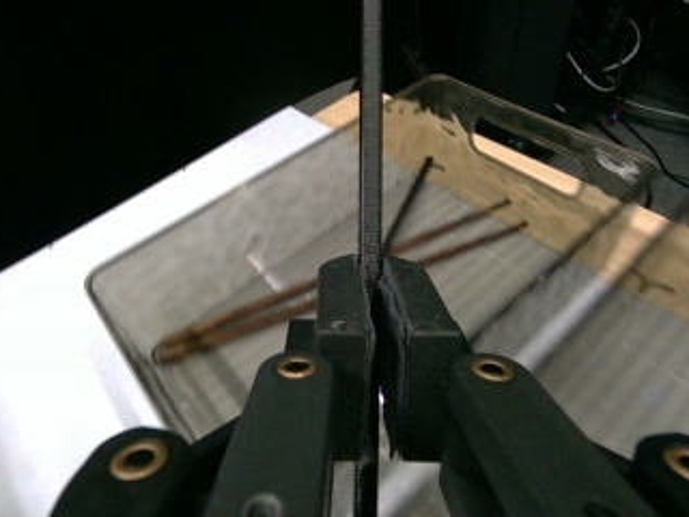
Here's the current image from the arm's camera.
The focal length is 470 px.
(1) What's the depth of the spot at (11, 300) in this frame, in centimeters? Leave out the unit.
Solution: 32.7
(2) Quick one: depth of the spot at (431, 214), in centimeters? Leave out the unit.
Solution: 34.0
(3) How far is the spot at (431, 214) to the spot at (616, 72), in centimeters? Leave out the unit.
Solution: 139.5
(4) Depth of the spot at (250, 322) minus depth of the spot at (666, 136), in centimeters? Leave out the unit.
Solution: -111.5
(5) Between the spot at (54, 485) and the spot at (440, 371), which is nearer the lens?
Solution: spot at (440, 371)
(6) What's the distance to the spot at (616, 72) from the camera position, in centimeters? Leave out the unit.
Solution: 140.8
